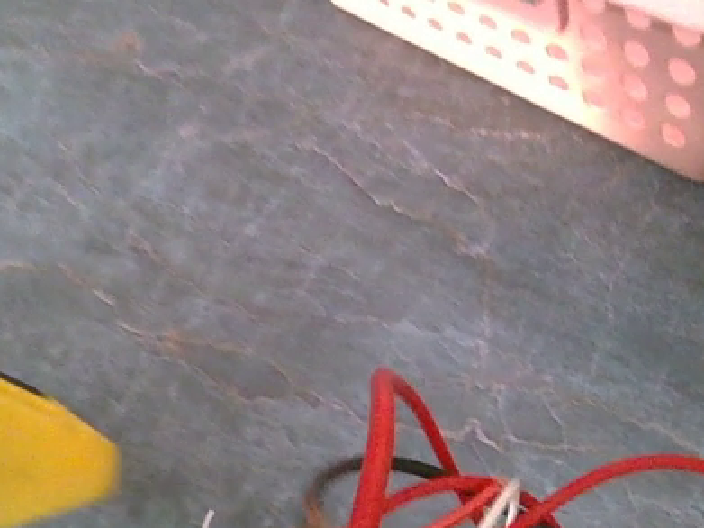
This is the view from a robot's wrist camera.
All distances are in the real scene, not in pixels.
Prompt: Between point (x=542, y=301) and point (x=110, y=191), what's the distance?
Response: around 201 mm

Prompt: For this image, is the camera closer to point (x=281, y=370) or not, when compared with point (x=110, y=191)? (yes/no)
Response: yes

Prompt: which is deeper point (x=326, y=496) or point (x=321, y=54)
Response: point (x=321, y=54)

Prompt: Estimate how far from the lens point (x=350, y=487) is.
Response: around 228 mm

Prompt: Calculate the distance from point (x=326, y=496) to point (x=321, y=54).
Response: around 199 mm

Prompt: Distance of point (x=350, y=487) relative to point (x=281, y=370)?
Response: around 52 mm

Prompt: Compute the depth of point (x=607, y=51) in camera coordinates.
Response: around 218 mm

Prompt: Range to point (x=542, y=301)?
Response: around 241 mm

